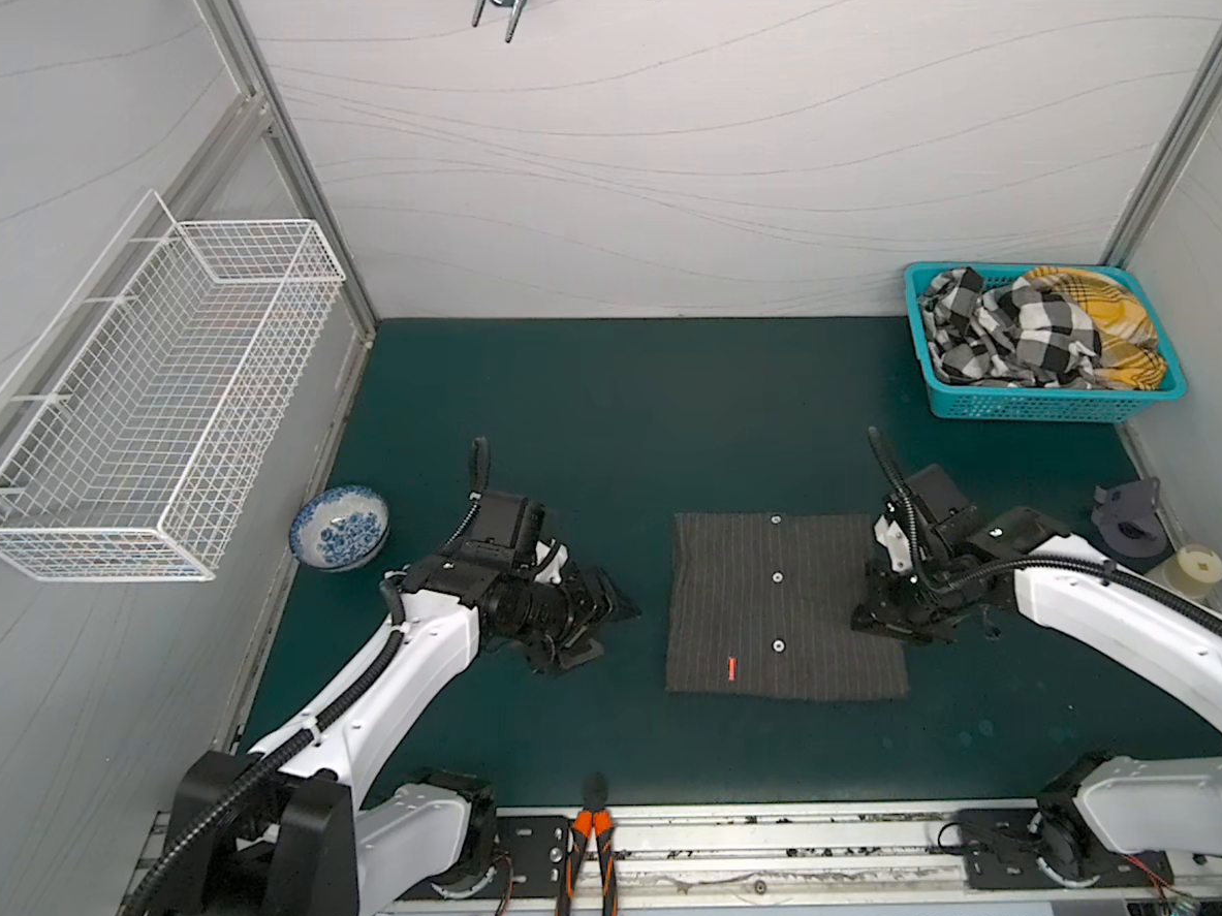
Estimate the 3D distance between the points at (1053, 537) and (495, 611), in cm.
45.5
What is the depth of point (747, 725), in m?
0.84
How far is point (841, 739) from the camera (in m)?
0.83
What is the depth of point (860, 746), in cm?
82.0
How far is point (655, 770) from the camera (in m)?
0.82
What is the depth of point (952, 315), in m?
1.08
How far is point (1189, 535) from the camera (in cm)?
104.4
